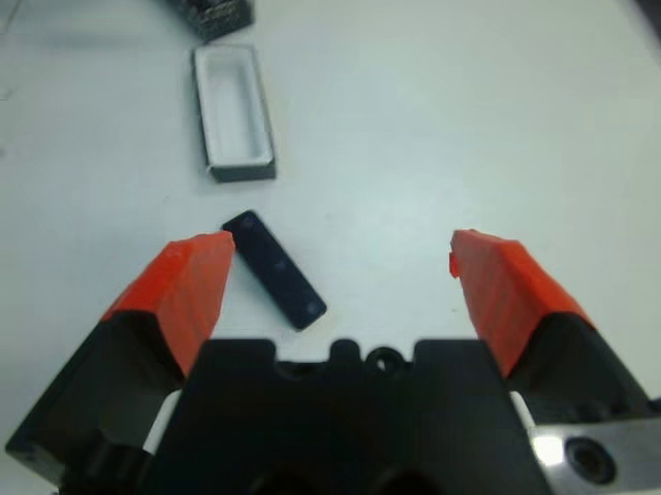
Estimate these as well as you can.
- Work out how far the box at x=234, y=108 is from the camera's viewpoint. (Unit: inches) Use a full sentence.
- The range from the camera to the box at x=234, y=108 is 8.6 inches.
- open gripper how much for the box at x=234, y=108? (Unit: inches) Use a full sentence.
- The span of the box at x=234, y=108 from edge to edge is 1.7 inches.
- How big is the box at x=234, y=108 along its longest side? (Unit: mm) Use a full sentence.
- A ruler laid along the box at x=234, y=108 would read about 103 millimeters.
